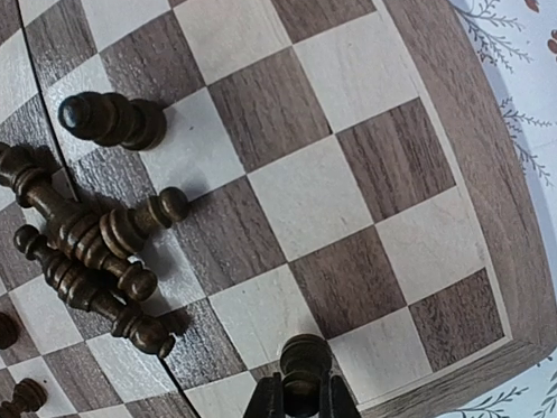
1. the point at column 100, row 114 further than 6 centimetres from cam
Yep
2. Quick one: depth of the point at column 291, row 178? Use a full sentence.
The point at column 291, row 178 has a depth from the camera of 12 centimetres.
3. Which of these is closer to the viewer: the point at column 34, row 369 or the point at column 197, row 67? Use a full sentence.
The point at column 34, row 369 and the point at column 197, row 67 differ in depth, and the closer of them is the point at column 197, row 67.
4. What is the depth value of the point at column 156, row 261? Use a full sentence.
Along the camera's viewing axis, the point at column 156, row 261 is 12 centimetres out.
5. What depth would a depth sensor at the camera report for the point at column 247, row 3? Use a full sentence.
The scene depth at the point at column 247, row 3 is 11 centimetres.
6. Looking at this photo, what's the depth of the point at column 432, row 31? Use a full sentence.
The distance from the camera to the point at column 432, row 31 is 11 centimetres.
